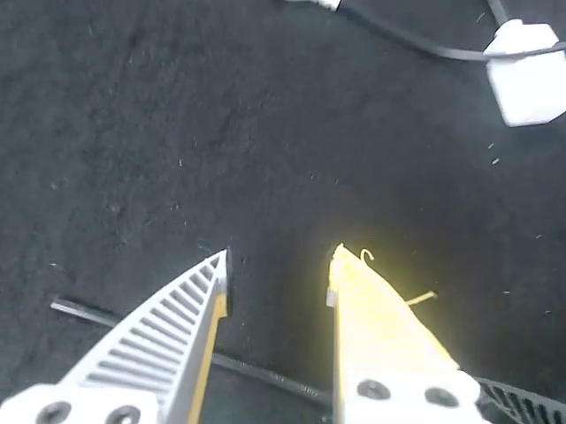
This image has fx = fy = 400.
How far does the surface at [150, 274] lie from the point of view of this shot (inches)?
The surface at [150, 274] has a depth from the camera of 6.7 inches.
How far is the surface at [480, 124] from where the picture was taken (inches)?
The distance from the camera to the surface at [480, 124] is 8.6 inches.
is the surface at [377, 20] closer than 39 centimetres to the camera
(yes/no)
Yes
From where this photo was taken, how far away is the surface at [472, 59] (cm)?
From where the picture was taken, the surface at [472, 59] is about 22.9 centimetres away.
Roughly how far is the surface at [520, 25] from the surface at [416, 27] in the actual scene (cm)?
The segment joining the surface at [520, 25] and the surface at [416, 27] has a length of 6.4 centimetres.
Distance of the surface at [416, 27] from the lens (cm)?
Seen from the camera, the surface at [416, 27] lies at a depth of 22.9 centimetres.
